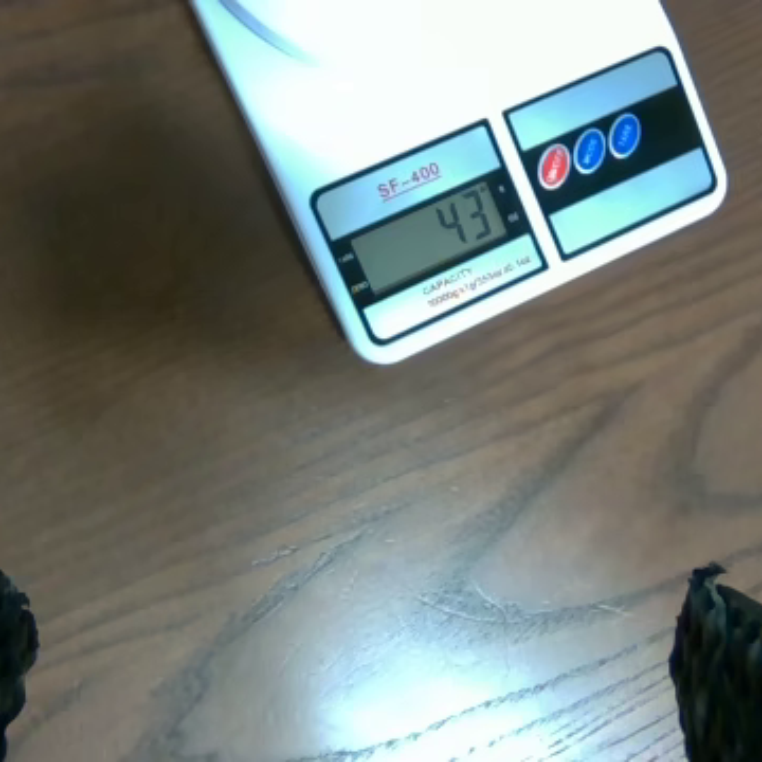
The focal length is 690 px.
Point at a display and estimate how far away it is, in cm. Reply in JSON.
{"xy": [454, 225], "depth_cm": 23.2}
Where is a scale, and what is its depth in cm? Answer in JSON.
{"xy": [483, 130], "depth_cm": 23.3}
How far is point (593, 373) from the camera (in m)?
0.25
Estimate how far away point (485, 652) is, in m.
0.24
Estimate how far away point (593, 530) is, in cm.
25.0
